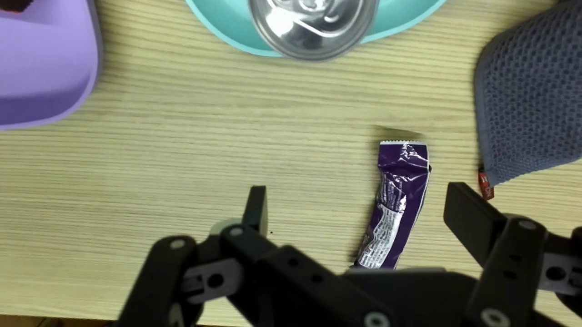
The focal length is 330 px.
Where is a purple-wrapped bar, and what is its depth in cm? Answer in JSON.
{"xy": [402, 200], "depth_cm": 26.9}
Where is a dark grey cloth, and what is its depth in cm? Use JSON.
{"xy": [536, 100], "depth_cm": 23.8}
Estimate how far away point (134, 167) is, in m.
0.290
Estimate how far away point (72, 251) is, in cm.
33.2
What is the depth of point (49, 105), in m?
0.254
